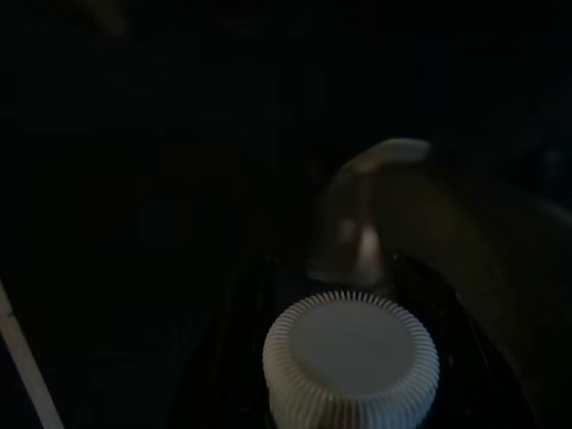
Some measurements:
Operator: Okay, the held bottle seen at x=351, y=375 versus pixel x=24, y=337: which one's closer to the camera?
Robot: The held bottle seen at x=351, y=375.
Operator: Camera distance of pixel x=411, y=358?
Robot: I'd say 2.7 inches.
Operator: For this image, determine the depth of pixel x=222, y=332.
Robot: The camera is 3.1 inches from pixel x=222, y=332.
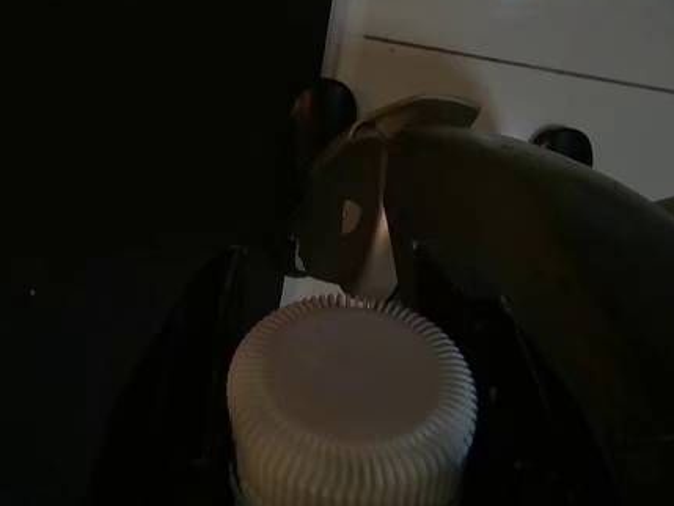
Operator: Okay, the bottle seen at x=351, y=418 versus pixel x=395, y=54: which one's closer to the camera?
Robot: The bottle seen at x=351, y=418.
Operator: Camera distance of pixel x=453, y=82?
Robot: I'd say 23.8 inches.
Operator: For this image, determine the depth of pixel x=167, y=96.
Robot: The camera is 22.7 inches from pixel x=167, y=96.
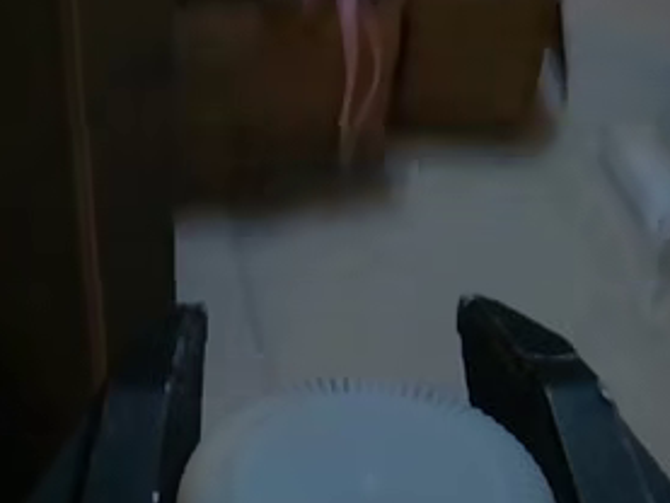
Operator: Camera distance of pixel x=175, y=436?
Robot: I'd say 3.3 inches.
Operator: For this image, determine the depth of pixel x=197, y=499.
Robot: The camera is 2.9 inches from pixel x=197, y=499.
